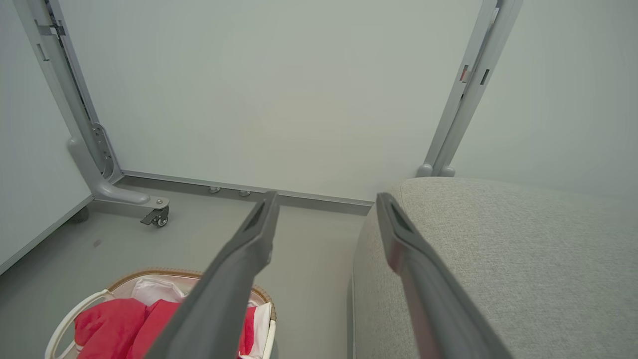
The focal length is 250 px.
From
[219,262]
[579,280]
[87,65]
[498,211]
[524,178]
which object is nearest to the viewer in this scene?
[219,262]

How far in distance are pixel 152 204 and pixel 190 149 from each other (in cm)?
18.9

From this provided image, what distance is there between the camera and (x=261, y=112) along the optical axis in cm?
65.4

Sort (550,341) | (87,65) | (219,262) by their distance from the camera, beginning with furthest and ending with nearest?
(87,65) → (550,341) → (219,262)

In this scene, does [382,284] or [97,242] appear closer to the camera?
[382,284]

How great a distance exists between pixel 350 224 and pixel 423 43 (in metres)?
0.537

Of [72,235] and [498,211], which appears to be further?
[72,235]

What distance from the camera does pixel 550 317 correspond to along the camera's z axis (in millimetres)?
209

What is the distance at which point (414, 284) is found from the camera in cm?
7.0

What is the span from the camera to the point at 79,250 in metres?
0.621

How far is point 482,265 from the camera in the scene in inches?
10.36

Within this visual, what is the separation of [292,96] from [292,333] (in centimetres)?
55.0

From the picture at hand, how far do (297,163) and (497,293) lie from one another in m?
0.575

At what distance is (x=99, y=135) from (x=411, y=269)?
0.946 metres

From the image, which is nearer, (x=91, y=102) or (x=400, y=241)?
(x=400, y=241)

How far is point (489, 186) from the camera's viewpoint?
39.9 centimetres

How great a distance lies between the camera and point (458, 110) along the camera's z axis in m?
0.620

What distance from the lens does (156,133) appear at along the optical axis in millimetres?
709

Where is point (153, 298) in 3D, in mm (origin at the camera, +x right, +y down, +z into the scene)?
(-300, 219, 435)

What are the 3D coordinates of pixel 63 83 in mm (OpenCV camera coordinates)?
(-635, -240, 574)

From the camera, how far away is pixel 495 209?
0.340 metres

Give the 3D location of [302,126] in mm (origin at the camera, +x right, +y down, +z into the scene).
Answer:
(-44, -144, 668)

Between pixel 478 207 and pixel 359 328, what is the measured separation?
0.835ft
